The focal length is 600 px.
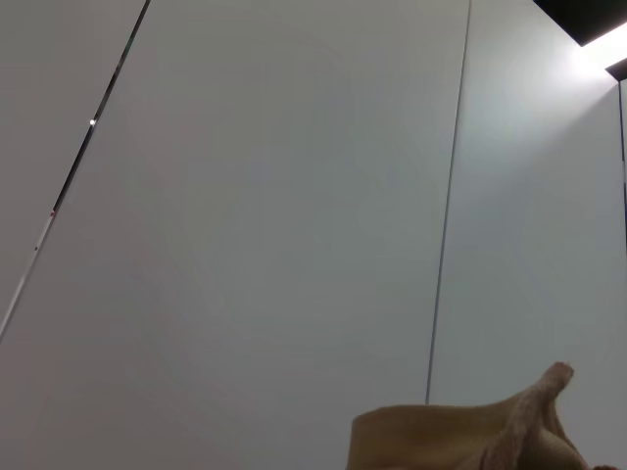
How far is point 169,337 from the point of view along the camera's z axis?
1.622ft

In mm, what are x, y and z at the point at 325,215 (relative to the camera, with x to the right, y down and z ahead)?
(20, -23, 625)

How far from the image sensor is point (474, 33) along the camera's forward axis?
0.877 metres

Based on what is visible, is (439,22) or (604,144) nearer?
(439,22)

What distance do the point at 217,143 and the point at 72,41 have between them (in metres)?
0.149

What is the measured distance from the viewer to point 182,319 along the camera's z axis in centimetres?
50.5

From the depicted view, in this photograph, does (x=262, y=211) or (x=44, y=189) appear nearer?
(x=44, y=189)

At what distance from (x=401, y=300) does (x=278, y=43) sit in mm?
309

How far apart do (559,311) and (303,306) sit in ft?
1.410

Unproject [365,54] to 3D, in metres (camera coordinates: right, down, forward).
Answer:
(0.071, -0.222, 0.725)

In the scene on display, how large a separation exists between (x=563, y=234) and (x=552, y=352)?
193mm

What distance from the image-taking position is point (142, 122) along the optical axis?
1.740ft

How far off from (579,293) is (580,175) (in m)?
0.205

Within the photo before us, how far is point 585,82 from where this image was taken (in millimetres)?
1051

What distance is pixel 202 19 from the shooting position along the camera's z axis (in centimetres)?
59.6

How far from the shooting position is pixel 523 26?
0.970 metres

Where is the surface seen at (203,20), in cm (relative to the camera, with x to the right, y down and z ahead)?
(-10.3, -21.6, 59.6)

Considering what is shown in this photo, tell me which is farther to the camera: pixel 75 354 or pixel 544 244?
pixel 544 244

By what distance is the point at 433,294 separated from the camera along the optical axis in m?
0.688

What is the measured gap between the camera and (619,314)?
91.4 cm

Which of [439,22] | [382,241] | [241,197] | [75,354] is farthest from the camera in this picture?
[439,22]

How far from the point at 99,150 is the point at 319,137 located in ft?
0.789

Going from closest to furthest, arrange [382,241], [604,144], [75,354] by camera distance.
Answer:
[75,354]
[382,241]
[604,144]
